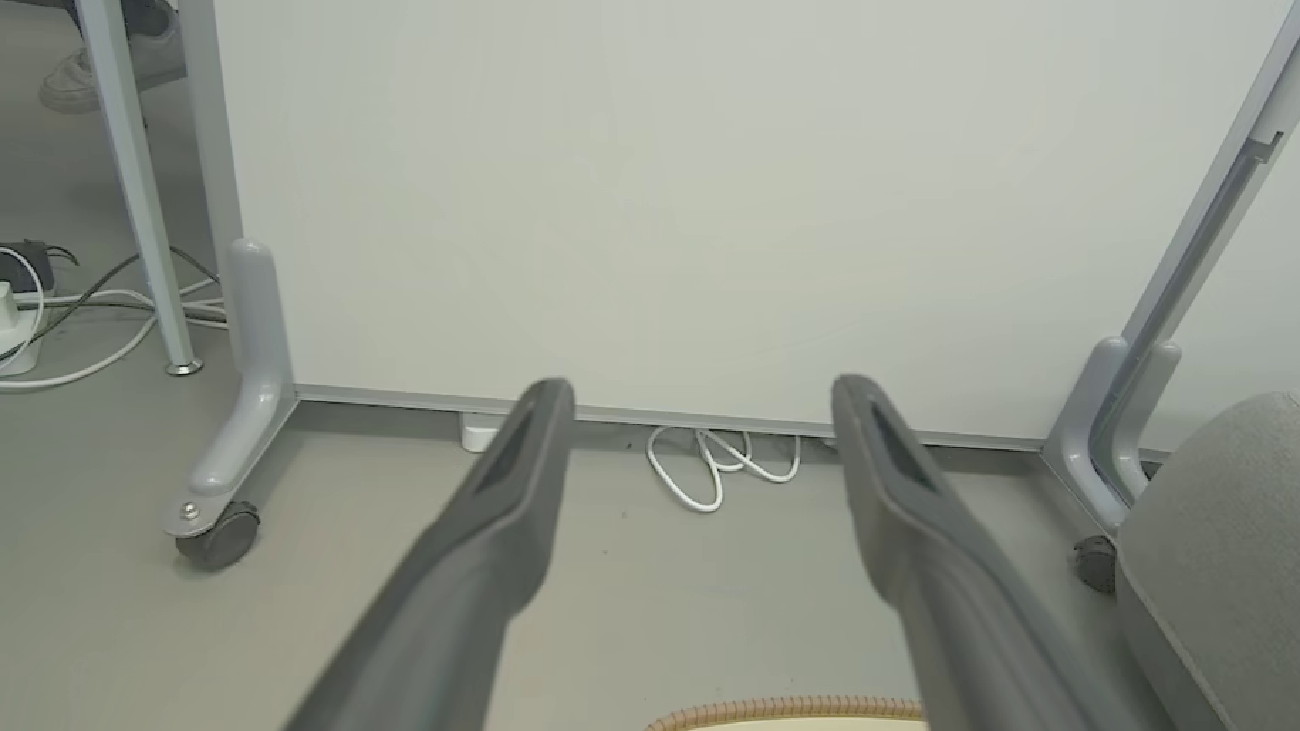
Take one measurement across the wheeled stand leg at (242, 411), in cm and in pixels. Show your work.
Actual size ≈ 27.7 cm
Edge pixels: (204, 567), (275, 277)
Size in the image = √((275 - 204)² + (567 - 277)²) = 299 px
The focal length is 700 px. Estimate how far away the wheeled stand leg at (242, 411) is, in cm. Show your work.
Depth = focal length × actual size / size in the image = 700 × 27.7 / 299 = 64.8 cm
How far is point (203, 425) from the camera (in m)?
0.77
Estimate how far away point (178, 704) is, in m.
0.52
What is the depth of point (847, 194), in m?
0.70
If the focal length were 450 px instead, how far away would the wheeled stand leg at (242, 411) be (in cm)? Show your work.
Depth = focal length × actual size / size in the image = 450 × 27.7 / 299 = 41.7 cm
